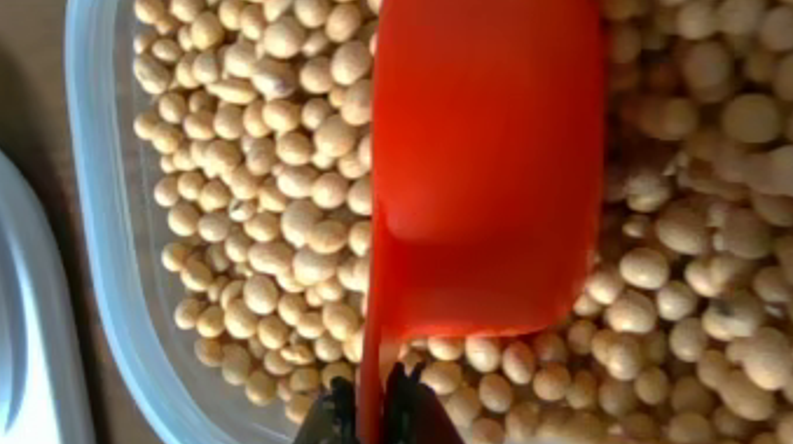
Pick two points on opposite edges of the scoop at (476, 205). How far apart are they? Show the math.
Real span ≈ 3.0 cm
Edges: (372, 200), (596, 211)
Span in pixels = √((596 − 372)² + (211 − 200)²) = 224 px
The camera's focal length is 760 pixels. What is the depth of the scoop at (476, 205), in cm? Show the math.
Depth = focal length × real span / span in pixels = 760 × 3.0 / 224 = 10.2 cm
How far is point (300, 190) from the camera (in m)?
0.138
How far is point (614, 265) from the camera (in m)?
0.111
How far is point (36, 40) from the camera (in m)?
0.295
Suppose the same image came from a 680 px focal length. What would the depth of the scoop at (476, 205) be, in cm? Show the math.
Depth = focal length × real span / span in pixels = 680 × 3.0 / 224 = 9.1 cm
